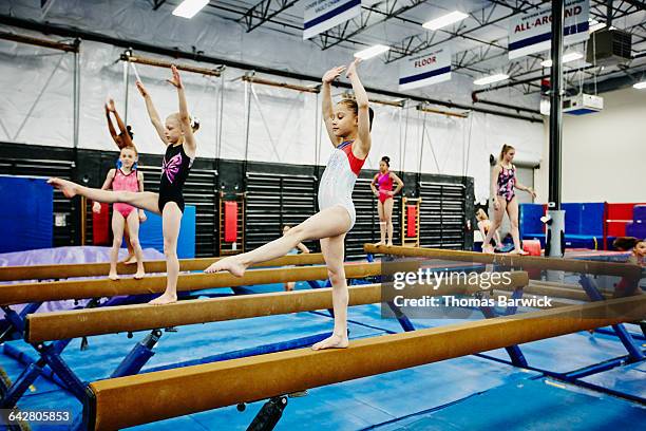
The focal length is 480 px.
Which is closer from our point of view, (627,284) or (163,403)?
(163,403)

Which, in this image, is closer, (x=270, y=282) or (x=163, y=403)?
(x=163, y=403)

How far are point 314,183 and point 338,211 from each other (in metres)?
11.2

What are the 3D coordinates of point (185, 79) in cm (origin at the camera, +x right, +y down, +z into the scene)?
(-330, -325, 1145)

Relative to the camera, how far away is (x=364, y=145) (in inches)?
93.6

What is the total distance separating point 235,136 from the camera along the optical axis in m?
12.1

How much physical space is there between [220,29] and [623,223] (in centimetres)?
1230

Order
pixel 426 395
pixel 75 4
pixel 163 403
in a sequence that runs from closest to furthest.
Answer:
pixel 163 403 < pixel 426 395 < pixel 75 4

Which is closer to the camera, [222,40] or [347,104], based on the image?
[347,104]

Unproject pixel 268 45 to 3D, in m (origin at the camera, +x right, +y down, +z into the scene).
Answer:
(-1.44, -4.50, 12.70)

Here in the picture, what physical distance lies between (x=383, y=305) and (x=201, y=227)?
6.00 meters

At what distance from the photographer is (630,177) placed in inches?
664

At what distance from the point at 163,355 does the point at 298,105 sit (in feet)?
31.0

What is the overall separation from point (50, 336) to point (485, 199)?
1662 centimetres

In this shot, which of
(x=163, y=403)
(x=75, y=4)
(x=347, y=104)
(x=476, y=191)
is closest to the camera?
(x=163, y=403)

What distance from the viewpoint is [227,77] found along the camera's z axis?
39.3 ft

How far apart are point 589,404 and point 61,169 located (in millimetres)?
9980

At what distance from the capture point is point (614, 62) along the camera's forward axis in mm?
9414

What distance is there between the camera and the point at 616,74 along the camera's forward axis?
1714 cm

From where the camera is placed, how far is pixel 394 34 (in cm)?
1370

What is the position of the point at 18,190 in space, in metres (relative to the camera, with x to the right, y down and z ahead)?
(-5.12, -0.42, 8.03)

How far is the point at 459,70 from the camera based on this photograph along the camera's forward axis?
651 inches

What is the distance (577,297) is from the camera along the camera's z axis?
5324 millimetres
